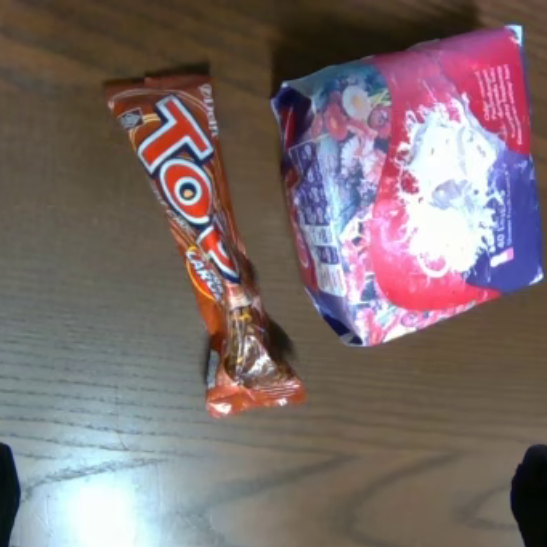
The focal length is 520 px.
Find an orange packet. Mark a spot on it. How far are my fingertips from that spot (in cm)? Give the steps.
Where the fingertips would meet: at (259, 474), depth ≈ 9.5 cm
Orange packet: at (161, 106), depth ≈ 23.4 cm
Ahead = object depth - fingertip depth = 23.4 - 9.5 = 13.9 cm
Right of the fingertips ≈ -4.5 cm
Down from the fingertips ≈ -11.6 cm
Total distance = √(ahead² + right² + down²) = √(13.9² + (-4.5)² + (-11.6)²) = 18.7 cm
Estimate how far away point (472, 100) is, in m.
0.237
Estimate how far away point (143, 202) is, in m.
0.261
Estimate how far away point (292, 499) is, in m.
0.317
